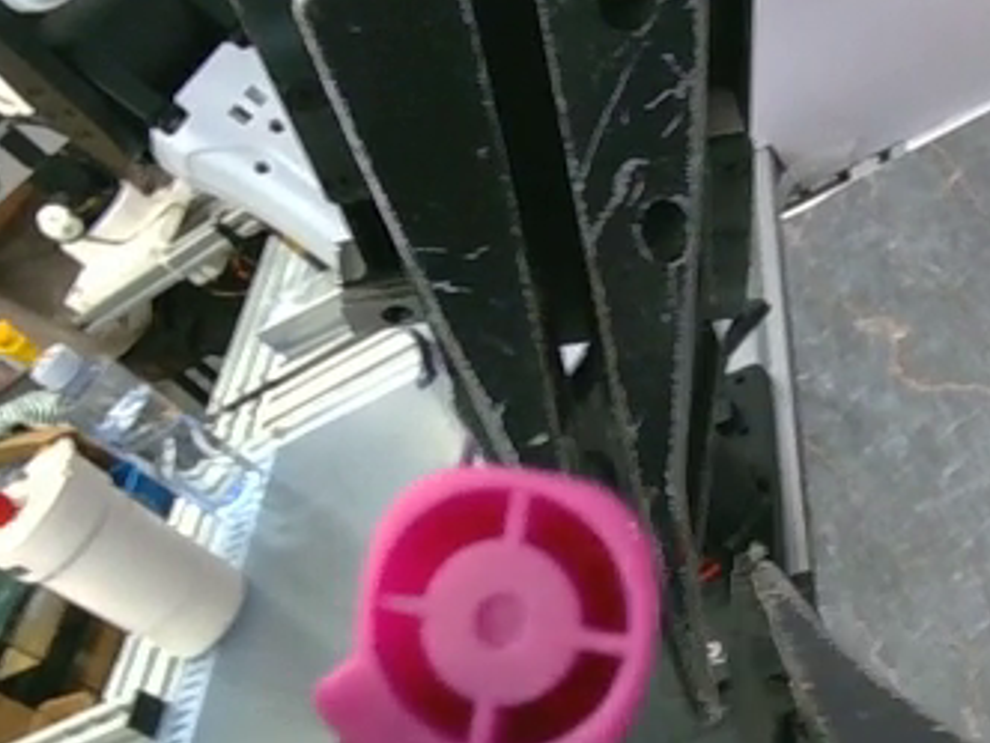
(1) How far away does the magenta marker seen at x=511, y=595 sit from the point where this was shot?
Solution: Roughly 8cm
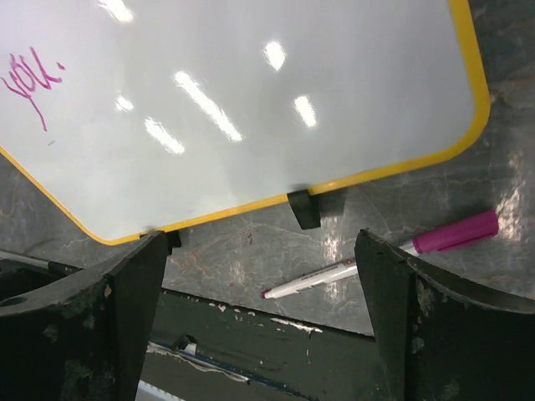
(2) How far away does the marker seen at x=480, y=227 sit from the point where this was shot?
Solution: Roughly 18cm
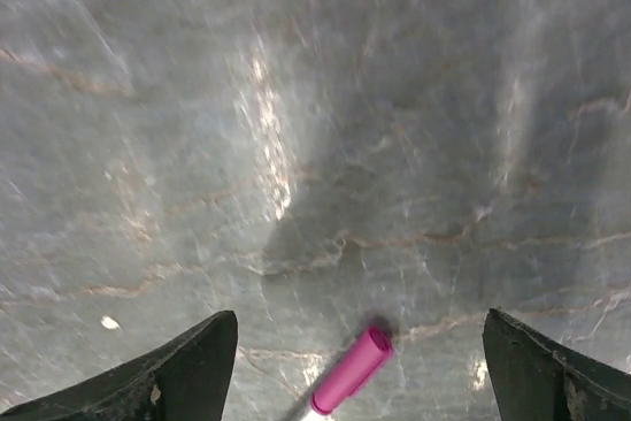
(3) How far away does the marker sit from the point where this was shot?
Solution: Roughly 16cm
